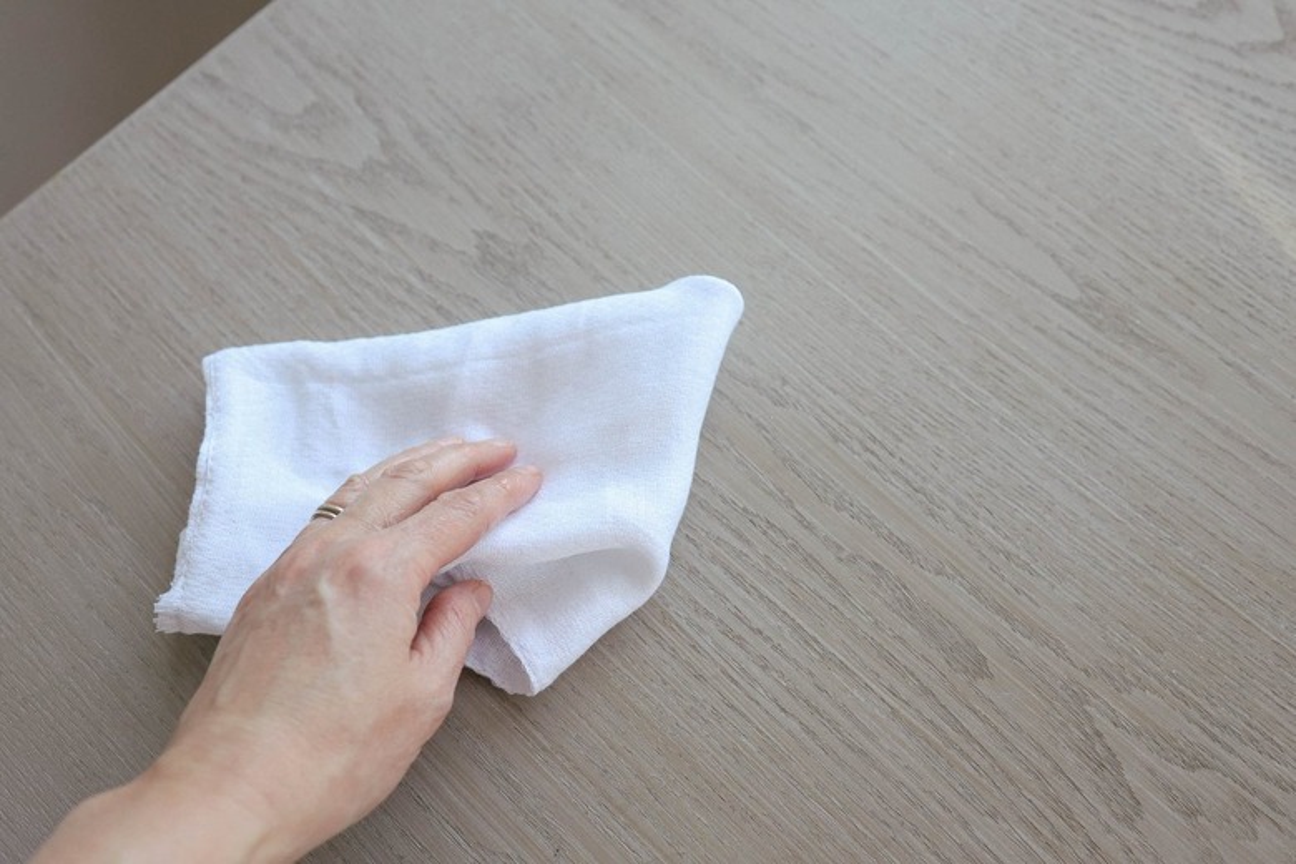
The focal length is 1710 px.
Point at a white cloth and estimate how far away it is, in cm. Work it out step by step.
Position in the image: (476, 386)
Edges: (196, 495), (700, 426)
Span in pixels = √((700 - 196)² + (495 - 426)²) = 509 px
True span ≈ 22.5 cm
Distance = focal length · true span / span in pixels = 1710 · 22.5 / 509 = 75.6 cm
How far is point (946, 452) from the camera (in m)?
0.759
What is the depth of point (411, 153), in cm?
83.3
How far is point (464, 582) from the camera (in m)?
0.731
